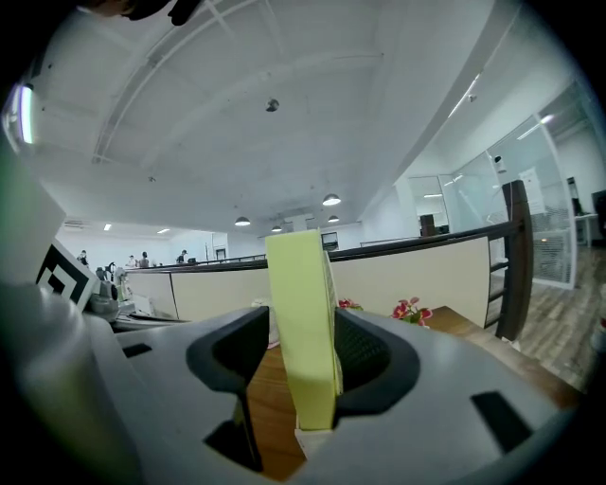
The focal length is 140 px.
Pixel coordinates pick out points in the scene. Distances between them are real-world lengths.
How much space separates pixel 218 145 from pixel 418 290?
3.71 meters

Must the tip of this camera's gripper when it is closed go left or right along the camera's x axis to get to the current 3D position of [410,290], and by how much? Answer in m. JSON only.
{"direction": "right", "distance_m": 0.409}

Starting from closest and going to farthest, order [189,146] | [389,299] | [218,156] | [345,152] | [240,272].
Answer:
[389,299] < [240,272] < [189,146] < [218,156] < [345,152]

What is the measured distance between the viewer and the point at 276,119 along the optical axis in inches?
84.33

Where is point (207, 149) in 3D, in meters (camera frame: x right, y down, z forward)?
(-2.068, -1.963, 2.436)

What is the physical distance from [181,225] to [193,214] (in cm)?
59.6

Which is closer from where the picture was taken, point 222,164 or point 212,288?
point 212,288

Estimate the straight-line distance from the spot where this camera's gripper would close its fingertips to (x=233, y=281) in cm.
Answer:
62.8

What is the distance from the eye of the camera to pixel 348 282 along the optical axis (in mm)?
492

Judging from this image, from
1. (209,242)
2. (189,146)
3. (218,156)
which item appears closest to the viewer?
(189,146)

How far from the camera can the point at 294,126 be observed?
2.36 m

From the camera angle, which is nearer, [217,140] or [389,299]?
[389,299]

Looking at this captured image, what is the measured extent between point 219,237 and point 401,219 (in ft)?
22.38

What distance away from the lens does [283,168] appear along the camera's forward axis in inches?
144.92

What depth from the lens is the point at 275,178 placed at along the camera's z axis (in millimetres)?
4088

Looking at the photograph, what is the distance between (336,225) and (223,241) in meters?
5.19

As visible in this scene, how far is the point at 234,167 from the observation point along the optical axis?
3267 millimetres

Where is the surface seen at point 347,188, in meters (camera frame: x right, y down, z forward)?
(1.627, -1.932, 5.104)

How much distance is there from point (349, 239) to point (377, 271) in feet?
20.03

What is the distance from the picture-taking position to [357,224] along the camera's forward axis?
246.60 inches

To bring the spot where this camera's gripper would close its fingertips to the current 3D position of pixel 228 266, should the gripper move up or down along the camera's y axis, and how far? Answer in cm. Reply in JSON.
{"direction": "down", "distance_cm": 7.6}

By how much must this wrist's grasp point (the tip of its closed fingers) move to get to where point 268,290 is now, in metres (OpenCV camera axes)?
(-0.148, 0.166, 0.490)

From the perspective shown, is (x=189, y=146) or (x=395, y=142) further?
(x=189, y=146)

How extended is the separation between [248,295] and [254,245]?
6729 mm

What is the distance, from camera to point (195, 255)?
5519 millimetres

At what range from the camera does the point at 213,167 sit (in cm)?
306.6

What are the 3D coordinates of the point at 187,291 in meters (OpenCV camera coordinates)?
(-0.674, 0.295, 0.666)
